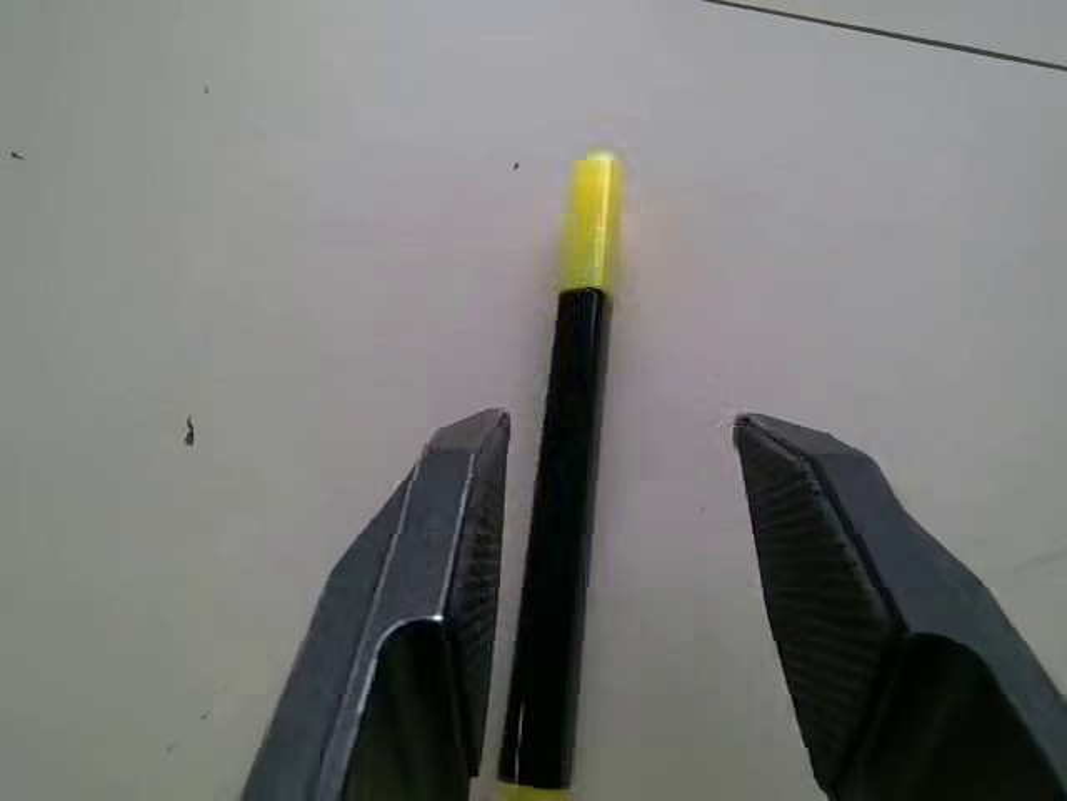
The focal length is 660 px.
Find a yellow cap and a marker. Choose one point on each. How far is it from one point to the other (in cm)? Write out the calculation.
Yellow cap: pixel (592, 226), depth ~ 13.5 cm
Marker: pixel (559, 536), depth ~ 12.0 cm
Gap in the image plane ~ 6.1 cm
Depth gap = 13.5 - 12.0 = 1.5 cm
Straight-line distance = sqrt(gap in the image plane**2 + depth gap**2) = sqrt(6.1**2 + 1.5**2) = 6.3 cm
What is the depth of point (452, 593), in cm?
6.2
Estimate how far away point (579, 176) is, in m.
0.141
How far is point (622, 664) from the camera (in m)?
0.120
